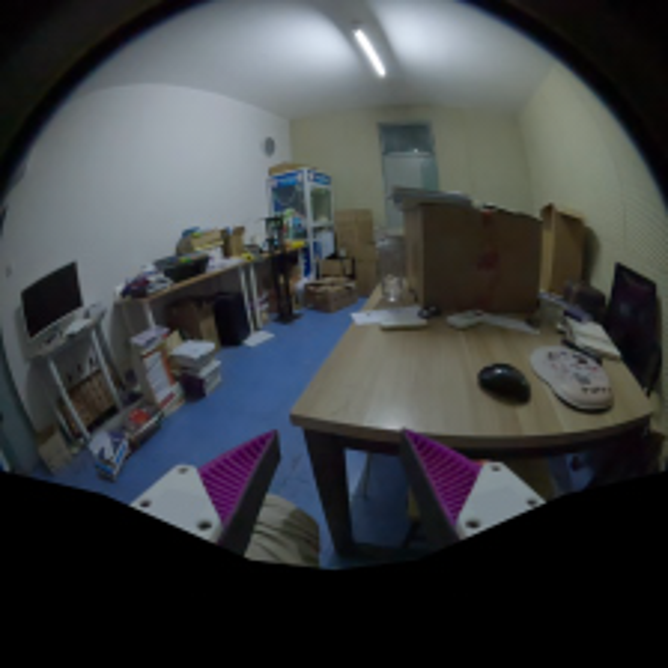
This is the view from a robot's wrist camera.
How far away from the viewer does pixel (234, 439) sit? Answer: 1.220 m.
Please compute the straight-line distance between pixel (493, 326) and pixel (234, 439). Answer: 1.273 m.
Which of pixel (389, 275) and pixel (311, 368) is the camera farther from? Answer: Pixel (311, 368).
What's the spatial distance between pixel (344, 371) and pixel (311, 368)? Answer: 1.435 m.
What depth does the camera see pixel (493, 326) at? Answer: 0.604 m.
How far from the camera would you say pixel (344, 371) is? Answer: 0.472 m.
